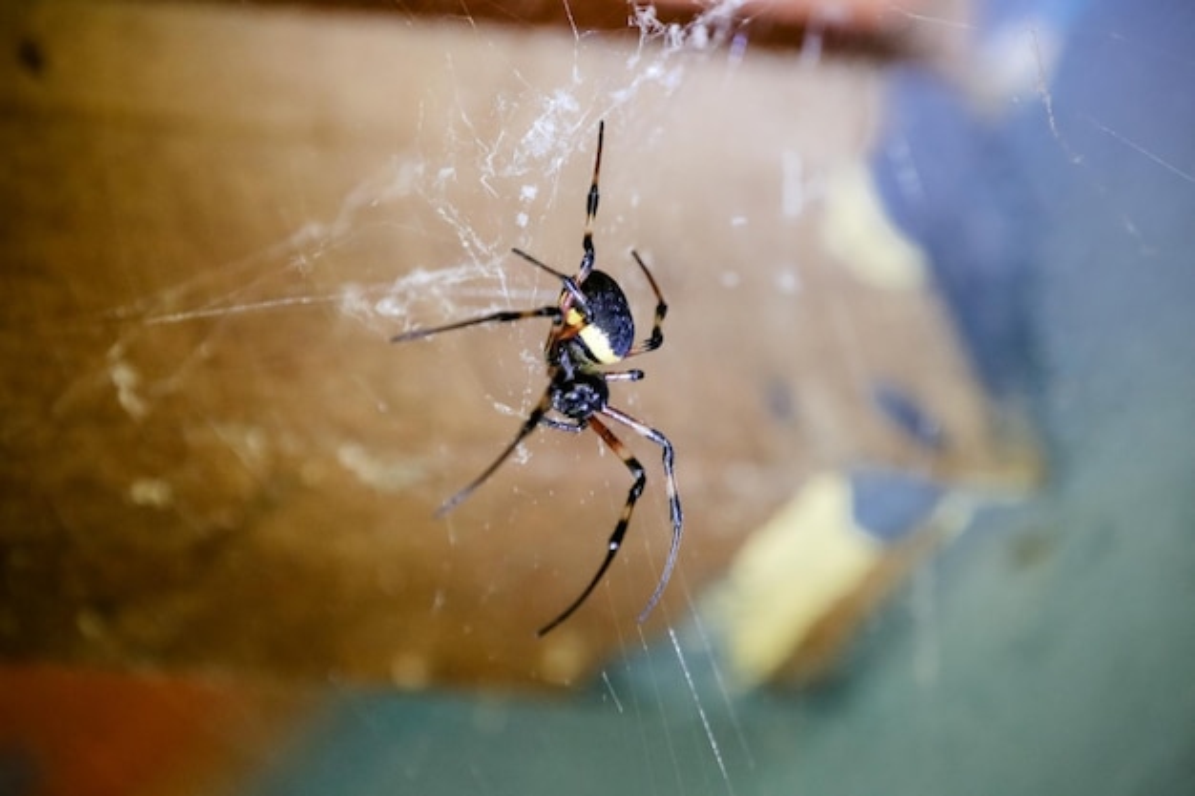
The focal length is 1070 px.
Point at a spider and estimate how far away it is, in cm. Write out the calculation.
Pixel: (587, 382)
Edges: (598, 123), (640, 619)
Apparent span = √((640 - 598)² + (619 - 123)²) = 498 px
Real span ≈ 8.3 cm
Depth = focal length × real span / apparent span = 1070 × 8.3 / 498 = 17.8 cm
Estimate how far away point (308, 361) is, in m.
0.197
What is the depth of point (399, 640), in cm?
23.1
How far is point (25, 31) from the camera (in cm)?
16.3
